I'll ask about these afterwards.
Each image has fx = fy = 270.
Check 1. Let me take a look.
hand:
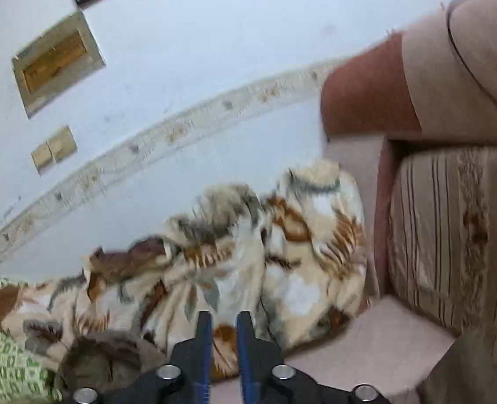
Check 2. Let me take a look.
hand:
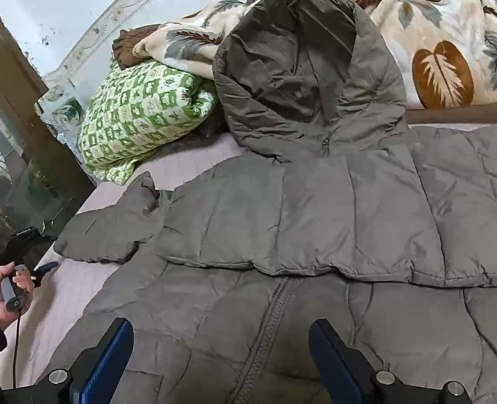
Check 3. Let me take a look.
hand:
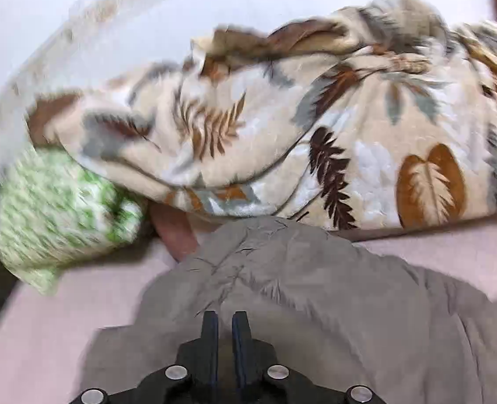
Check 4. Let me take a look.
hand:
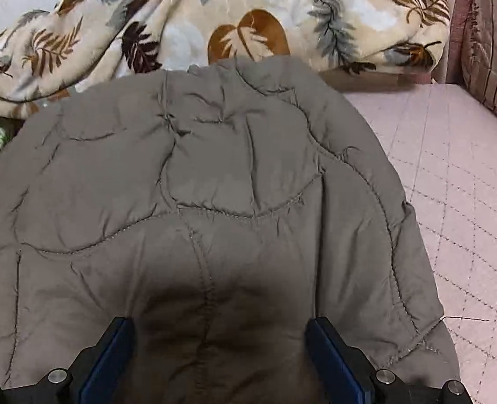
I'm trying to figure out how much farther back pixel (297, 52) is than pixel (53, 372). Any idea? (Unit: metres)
0.248m
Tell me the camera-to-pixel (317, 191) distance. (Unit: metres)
0.129m
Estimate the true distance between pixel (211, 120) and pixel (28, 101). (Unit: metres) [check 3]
0.731m
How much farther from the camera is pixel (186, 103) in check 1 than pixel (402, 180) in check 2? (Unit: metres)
0.518m
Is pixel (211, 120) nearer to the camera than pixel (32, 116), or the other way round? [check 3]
Pixel (211, 120)
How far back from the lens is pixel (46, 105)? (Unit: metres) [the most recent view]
0.310m
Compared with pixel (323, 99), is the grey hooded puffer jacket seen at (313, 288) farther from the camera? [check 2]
No
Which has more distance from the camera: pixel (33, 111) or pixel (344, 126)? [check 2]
Pixel (33, 111)
